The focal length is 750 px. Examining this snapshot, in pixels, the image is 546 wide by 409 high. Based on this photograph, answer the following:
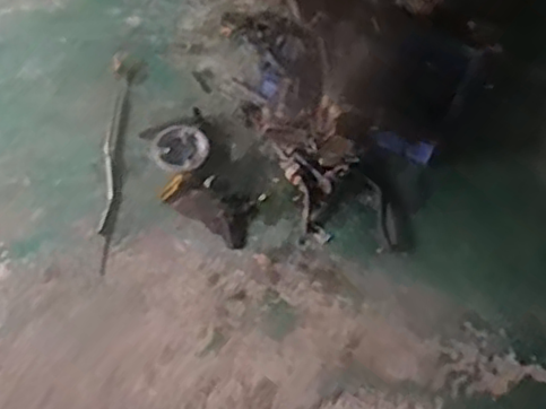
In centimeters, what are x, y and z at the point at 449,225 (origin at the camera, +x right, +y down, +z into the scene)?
(36.7, 4.4, 157.1)

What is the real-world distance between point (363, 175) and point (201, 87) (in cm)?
41.7

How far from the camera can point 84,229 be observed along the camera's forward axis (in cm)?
149.5

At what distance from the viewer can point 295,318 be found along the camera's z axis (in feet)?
4.676

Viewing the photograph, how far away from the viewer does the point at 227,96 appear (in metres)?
1.694

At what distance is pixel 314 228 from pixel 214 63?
0.480 meters

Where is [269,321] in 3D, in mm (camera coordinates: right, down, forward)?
(-6, 220, 1413)

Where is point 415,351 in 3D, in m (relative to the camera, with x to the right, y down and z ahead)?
(0.267, 0.276, 1.411)

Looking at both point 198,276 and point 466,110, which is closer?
point 198,276

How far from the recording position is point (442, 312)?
57.38 inches

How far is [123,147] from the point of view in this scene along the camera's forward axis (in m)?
1.608

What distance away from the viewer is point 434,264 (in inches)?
61.45

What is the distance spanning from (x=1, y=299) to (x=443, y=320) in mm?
841

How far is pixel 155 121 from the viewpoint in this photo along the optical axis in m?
1.650

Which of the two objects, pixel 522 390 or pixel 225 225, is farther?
pixel 225 225

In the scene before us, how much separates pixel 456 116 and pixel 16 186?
93.2 cm

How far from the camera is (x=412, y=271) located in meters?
1.517

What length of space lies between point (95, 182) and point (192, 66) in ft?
1.223

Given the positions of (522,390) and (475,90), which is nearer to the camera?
(522,390)

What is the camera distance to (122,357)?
1.385m

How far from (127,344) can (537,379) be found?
2.510 ft
